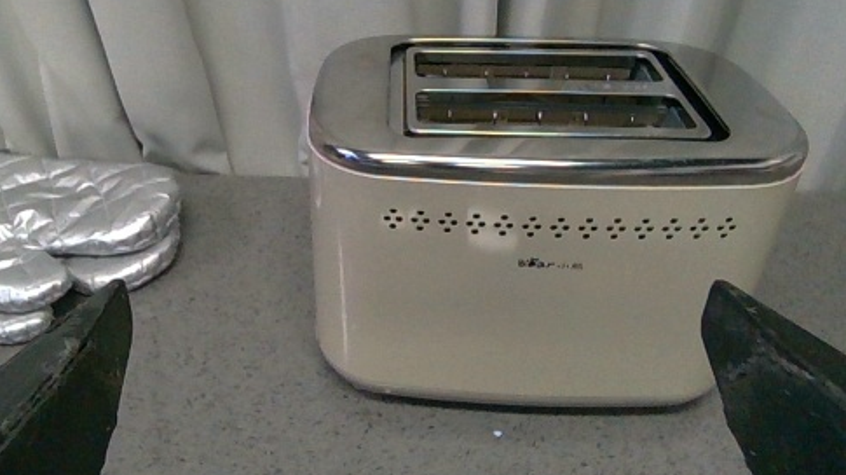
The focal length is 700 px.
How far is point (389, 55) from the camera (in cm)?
41.5
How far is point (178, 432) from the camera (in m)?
0.399
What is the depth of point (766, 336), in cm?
8.6
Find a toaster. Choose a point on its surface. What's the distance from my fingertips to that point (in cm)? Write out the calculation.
Where the fingertips would meet: at (400, 299), depth ~ 10.0 cm
Toaster: at (532, 205), depth ~ 32.4 cm
Forward = object depth - fingertip depth = 32.4 - 10.0 = 22.4 cm
Right of the fingertips ~ 7.9 cm
Down from the fingertips ~ 0.7 cm
Straight-line distance = sqrt(forward**2 + right**2 + down**2) = sqrt(22.4**2 + 7.9**2 + 0.7**2) = 23.8 cm
